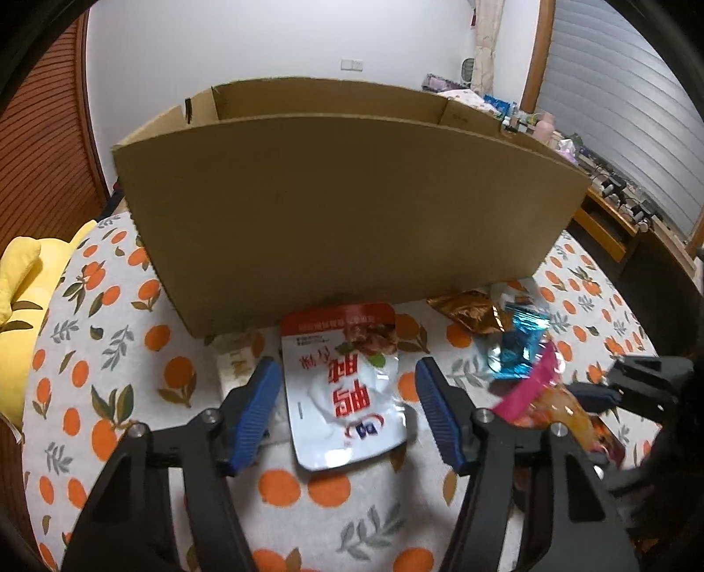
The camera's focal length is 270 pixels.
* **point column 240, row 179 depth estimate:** 86 mm
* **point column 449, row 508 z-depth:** 99 mm
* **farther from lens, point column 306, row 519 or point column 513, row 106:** Point column 513, row 106
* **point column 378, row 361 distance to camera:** 141 mm
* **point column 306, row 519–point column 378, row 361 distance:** 92 mm
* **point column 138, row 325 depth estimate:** 147 mm
